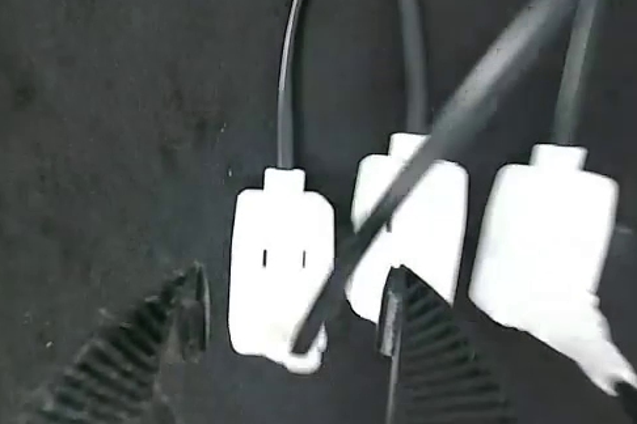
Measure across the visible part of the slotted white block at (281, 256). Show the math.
Real size ≈ 6.0 cm
Opposite edges: (273, 359), (289, 170)
Size in the image = √((289 − 273)² + (359 − 170)²) = 190 px
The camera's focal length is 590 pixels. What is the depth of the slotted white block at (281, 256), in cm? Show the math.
Depth = focal length × real size / size in the image = 590 × 6.0 / 190 = 18.6 cm
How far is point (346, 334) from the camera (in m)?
0.203
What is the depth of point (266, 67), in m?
0.180
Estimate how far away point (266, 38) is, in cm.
17.7
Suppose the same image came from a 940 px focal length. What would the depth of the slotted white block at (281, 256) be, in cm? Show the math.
Depth = focal length × real size / size in the image = 940 × 6.0 / 190 = 29.7 cm
